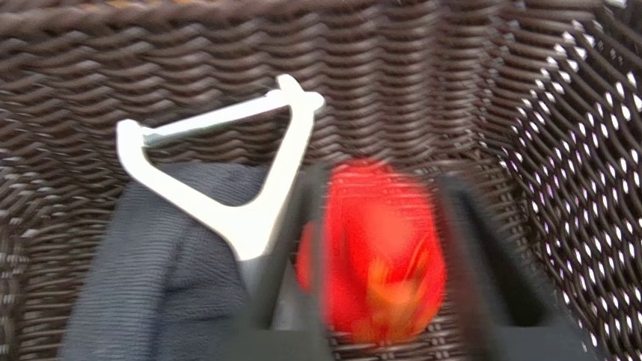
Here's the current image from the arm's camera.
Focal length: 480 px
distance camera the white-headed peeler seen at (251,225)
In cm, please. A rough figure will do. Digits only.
16
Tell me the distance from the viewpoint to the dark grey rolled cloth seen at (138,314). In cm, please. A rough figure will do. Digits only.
15
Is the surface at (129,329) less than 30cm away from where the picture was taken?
Yes
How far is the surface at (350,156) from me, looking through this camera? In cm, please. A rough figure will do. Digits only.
23
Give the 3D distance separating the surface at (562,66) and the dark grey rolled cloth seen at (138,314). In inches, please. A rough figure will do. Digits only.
7
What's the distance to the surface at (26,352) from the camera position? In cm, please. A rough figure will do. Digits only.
20
